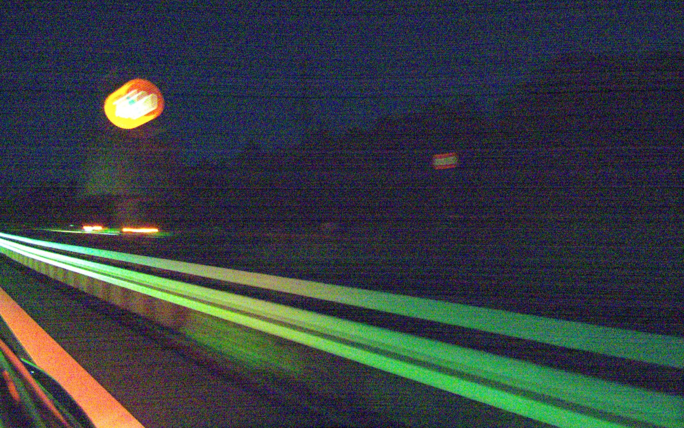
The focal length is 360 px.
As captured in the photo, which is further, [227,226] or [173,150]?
[227,226]

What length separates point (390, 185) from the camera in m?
31.6

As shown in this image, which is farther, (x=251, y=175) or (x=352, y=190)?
(x=251, y=175)

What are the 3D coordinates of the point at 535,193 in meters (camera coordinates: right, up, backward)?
(14.10, 1.33, -25.18)

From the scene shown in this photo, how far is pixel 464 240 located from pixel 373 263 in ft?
40.3

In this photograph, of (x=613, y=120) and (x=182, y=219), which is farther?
(x=182, y=219)

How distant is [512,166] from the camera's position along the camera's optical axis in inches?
1000

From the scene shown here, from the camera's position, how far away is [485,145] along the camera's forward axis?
2943 centimetres

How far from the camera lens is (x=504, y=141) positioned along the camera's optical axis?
1151 inches

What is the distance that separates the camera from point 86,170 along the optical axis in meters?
9.08

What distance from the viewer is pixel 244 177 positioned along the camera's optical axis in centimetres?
4511

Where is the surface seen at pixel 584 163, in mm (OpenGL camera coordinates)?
(15420, 3012, -22147)

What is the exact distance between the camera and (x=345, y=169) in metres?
35.7

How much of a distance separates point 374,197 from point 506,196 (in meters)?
11.9

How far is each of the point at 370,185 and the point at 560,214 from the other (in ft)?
49.9

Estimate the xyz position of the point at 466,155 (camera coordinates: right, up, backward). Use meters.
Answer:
(11.56, 4.98, -31.76)

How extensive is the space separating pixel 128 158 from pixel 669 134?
2874 cm

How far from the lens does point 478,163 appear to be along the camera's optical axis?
29.9 m

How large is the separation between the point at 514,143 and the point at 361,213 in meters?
14.2

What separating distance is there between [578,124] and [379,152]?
57.0 feet

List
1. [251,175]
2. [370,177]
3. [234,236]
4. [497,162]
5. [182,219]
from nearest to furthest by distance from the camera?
[497,162] < [370,177] < [234,236] < [251,175] < [182,219]

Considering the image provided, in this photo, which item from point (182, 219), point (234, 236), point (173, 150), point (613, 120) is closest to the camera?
point (173, 150)

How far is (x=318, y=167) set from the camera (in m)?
38.8
